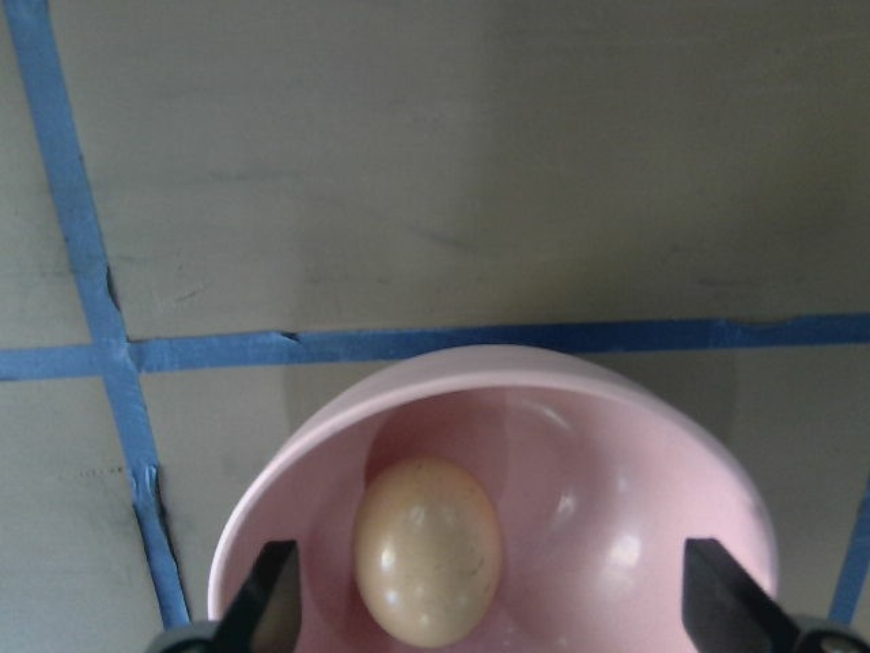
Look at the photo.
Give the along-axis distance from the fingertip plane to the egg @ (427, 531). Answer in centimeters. 0.9 centimeters.
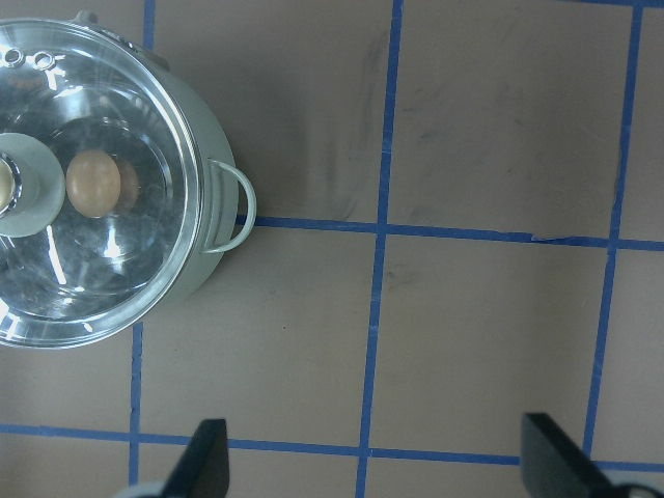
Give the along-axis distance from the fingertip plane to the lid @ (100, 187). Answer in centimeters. 25.3 centimeters.
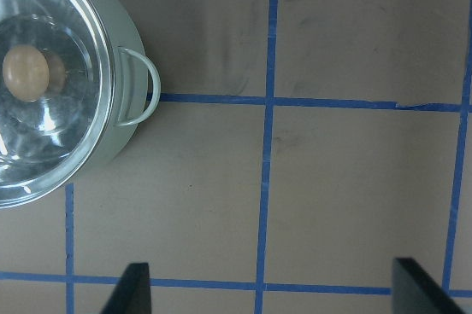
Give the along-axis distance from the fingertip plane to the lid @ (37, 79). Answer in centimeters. 25.1 centimeters.
